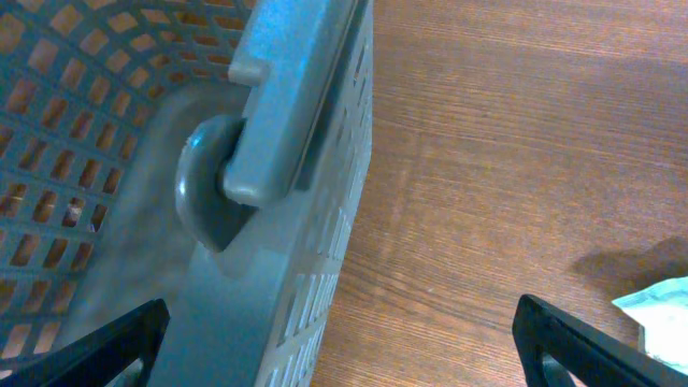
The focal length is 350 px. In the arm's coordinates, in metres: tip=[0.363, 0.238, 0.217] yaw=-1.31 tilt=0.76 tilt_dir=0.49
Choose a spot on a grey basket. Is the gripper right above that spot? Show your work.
Grey basket: pixel (127, 73)
Where the gripper would land: (396, 301)
Error right in the image ~ -0.237 m
Error up in the image ~ 0.200 m
Image right, in the arm's axes = (cos(yaw), sin(yaw)) = (cos(-1.31), sin(-1.31)) = (0.258, -0.966)
Image up, in the arm's axes = (-sin(yaw), cos(yaw)) = (0.966, 0.258)
Move = error right * image right + error up * image up = -0.237 * (0.258, -0.966) + 0.200 * (0.966, 0.258) = (0.132, 0.281) m
Target = tip + move = (0.363, 0.238) + (0.132, 0.281) = (0.495, 0.519) m
Length of the move = sqrt(0.132**2 + 0.281**2) = 0.310 m
Lined up (within 0.02 m)? 0.310 >= 0.02, so no
